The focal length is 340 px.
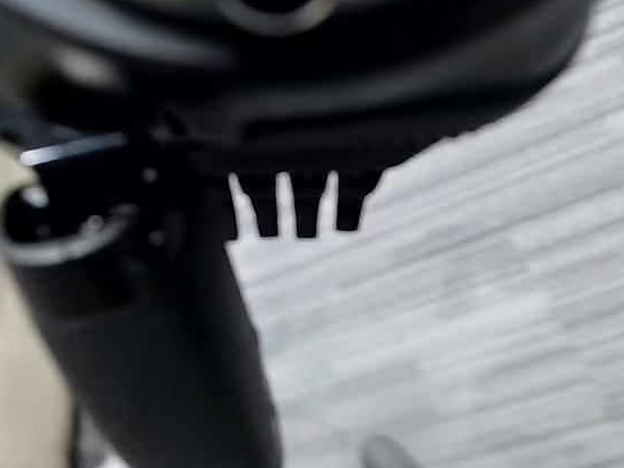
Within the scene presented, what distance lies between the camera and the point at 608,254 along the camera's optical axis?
0.602 metres

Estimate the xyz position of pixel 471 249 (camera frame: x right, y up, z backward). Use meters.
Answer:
(0.305, -0.031, -0.664)

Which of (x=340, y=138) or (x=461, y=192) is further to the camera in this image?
(x=461, y=192)

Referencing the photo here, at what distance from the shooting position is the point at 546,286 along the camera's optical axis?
61.2 cm

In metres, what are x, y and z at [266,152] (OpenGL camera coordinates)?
(-0.008, 0.014, -0.059)

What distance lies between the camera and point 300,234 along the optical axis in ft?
0.486

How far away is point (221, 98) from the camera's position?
0.044 metres

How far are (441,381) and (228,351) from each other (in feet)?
2.103

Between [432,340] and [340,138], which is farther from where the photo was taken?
[432,340]

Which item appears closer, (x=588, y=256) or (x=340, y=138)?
(x=340, y=138)

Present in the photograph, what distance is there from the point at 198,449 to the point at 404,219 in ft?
2.250

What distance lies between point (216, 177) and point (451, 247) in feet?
2.171

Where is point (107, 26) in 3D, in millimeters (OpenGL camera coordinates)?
(-23, 24, -38)

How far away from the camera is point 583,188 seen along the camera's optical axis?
64.5 centimetres

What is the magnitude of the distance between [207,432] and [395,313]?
63.5 cm

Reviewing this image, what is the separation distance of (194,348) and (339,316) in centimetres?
65.8

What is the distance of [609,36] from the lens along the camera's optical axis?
700mm

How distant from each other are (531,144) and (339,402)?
2.063 ft

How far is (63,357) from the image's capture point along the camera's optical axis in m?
0.054

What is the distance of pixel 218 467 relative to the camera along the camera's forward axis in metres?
0.074

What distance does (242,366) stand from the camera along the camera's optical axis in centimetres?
6.8
